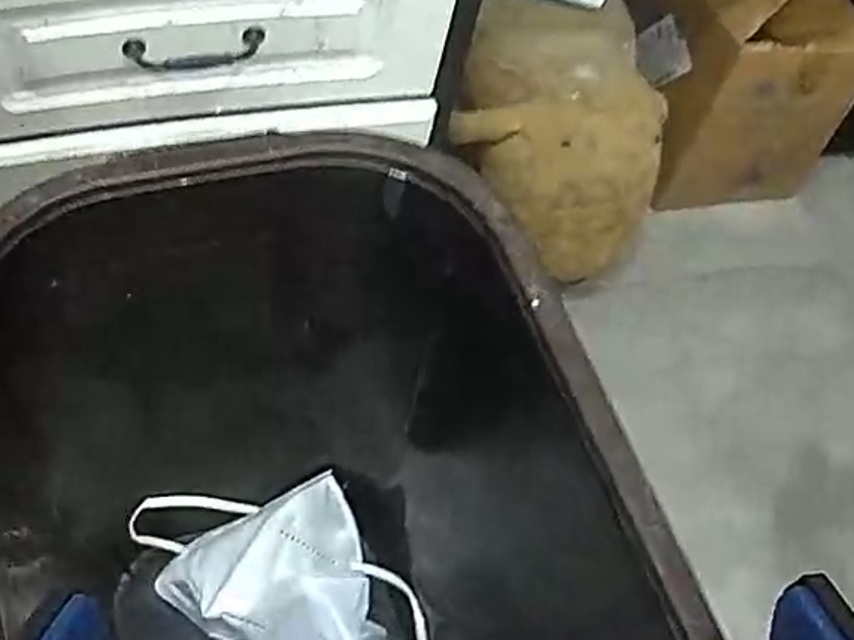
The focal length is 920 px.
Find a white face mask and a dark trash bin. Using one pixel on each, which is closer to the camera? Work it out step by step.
White face mask: pixel (267, 581), depth ≈ 47.9 cm
Dark trash bin: pixel (251, 318), depth ≈ 40.5 cm
Depths: 40.5 < 47.9
Closer: dark trash bin
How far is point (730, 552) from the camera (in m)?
0.880
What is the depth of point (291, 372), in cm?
44.6
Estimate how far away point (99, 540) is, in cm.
47.5
